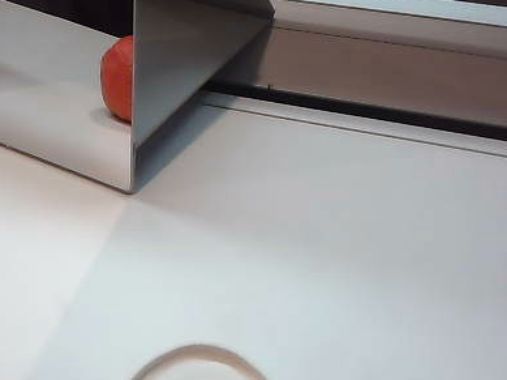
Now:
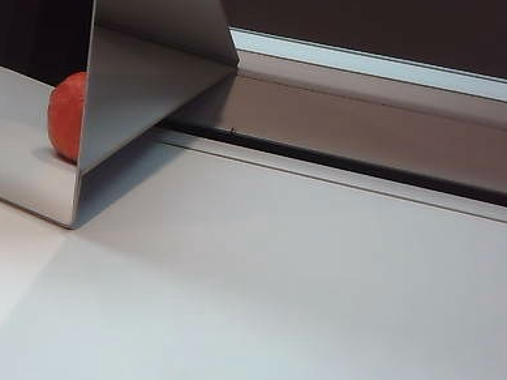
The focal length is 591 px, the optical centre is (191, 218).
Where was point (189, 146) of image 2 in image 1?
[231, 107]
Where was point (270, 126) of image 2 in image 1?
[306, 78]
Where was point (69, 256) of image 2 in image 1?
[130, 219]
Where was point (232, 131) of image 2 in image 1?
[270, 87]
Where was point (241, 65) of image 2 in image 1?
[276, 16]
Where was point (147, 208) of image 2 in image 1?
[195, 170]
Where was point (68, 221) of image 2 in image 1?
[127, 187]
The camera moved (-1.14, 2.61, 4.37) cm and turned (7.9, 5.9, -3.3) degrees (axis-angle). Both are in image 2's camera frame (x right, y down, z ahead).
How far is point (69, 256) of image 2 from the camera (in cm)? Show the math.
In image 1: (130, 219)
Lens distortion: small
Without the rotation = (130, 219) rotated by (-7.9, -5.9, 3.3) degrees = (64, 296)
Parallax in y = 296 − 256 = 40 px
Pixels from centre = 296 − 218 = 78 px
Depth = (focal length × move down − pixels from centre × move ahead) / parallax = (591 × 2.61 − 78 × 4.37) / 40 = (1542.51 − 340.86) / 40 = 1201.65 / 40 = 30.0 cm
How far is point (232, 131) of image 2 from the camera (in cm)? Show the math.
In image 1: (270, 87)
Lens distortion: small
Without the rotation = (270, 87) rotated by (-7.9, -5.9, 3.3) degrees = (213, 174)
Parallax in y = 174 − 131 = 43 px
Pixels from centre = 174 − 218 = -44 px
Depth = (focal length × move down − pixels from centre × move ahead) / parallax = (591 × 2.61 − (-44) × 4.37) / 43 = (1542.51 − (-192.28)) / 43 = 1734.79 / 43 = 40.3 cm
